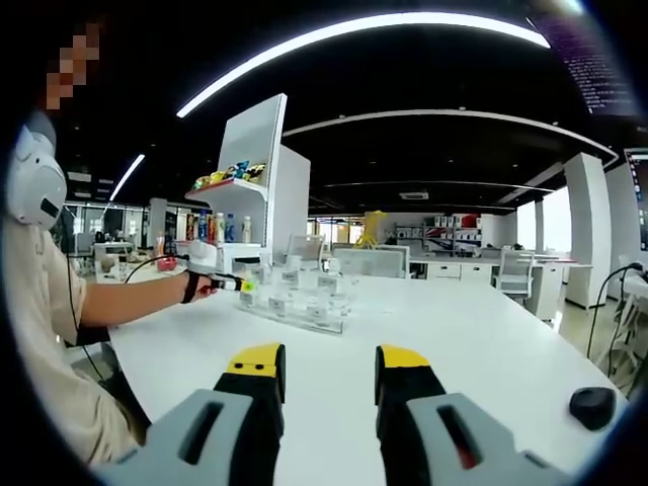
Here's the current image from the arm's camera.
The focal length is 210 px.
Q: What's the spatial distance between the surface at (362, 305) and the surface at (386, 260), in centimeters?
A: 70.7 centimeters
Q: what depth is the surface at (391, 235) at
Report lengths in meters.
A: 5.405 meters
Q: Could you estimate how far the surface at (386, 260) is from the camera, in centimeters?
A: 131.5 centimeters
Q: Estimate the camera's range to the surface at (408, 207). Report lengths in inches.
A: 212.1 inches
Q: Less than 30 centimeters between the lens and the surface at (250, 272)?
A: No
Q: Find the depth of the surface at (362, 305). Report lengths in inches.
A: 25.9 inches
